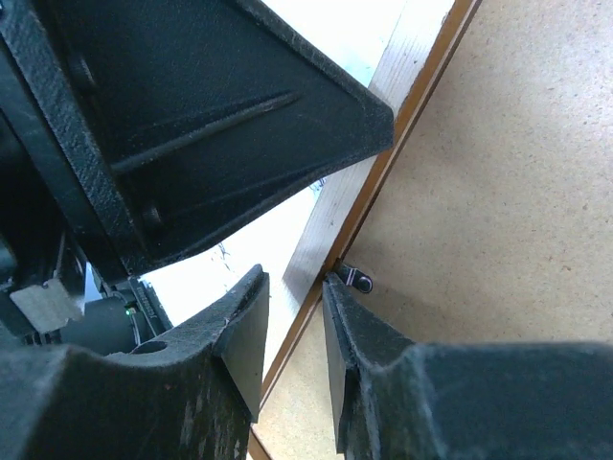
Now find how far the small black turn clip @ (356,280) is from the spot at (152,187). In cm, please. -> ~8.5 cm
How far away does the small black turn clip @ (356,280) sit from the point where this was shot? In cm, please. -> ~14.2 cm
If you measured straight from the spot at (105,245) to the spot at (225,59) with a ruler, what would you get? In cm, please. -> ~4.4 cm
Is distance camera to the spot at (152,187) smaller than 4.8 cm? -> No
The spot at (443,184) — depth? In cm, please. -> ~11.6 cm
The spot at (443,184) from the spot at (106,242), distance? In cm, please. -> ~9.4 cm
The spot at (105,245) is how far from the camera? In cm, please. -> ~7.0 cm
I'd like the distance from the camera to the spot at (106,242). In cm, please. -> ~7.0 cm
